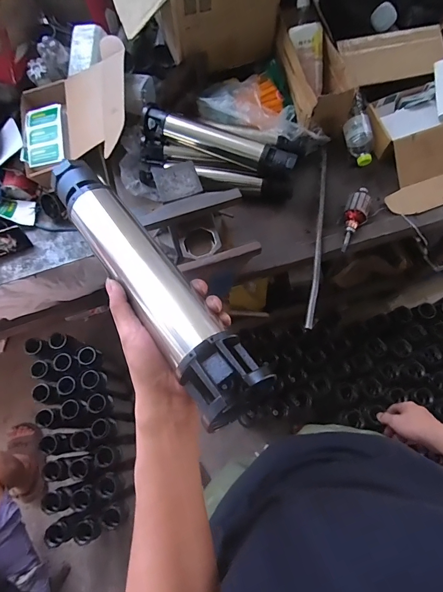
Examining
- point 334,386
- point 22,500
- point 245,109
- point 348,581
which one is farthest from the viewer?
point 22,500

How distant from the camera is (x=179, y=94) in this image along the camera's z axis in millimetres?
888

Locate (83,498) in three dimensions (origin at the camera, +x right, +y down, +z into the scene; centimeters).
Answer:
(-38.8, 56.8, 100.3)

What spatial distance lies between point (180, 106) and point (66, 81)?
1.069ft

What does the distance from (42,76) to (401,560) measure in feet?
4.018

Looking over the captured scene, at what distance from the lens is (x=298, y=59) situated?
34.10 inches

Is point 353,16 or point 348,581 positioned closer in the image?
point 348,581

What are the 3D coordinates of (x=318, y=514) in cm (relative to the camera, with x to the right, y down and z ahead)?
(8.0, 17.9, 29.4)

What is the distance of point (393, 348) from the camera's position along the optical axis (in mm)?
1127

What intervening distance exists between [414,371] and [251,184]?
77.2cm

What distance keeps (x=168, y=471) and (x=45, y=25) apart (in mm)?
1295

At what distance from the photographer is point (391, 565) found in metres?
0.241

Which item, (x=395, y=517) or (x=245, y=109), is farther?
(x=245, y=109)

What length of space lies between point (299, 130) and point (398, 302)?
974 millimetres

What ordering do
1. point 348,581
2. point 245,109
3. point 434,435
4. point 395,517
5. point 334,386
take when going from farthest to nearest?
point 334,386 → point 245,109 → point 434,435 → point 395,517 → point 348,581

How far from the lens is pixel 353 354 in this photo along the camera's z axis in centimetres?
113.1

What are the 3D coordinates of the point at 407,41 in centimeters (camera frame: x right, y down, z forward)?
(47.8, -65.4, 92.0)

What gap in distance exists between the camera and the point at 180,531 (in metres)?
0.316

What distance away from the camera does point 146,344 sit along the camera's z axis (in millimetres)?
330

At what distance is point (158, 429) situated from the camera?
33.0 cm

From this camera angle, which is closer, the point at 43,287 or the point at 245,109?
the point at 245,109

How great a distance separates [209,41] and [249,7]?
0.379 feet

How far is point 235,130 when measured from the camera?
2.867 ft
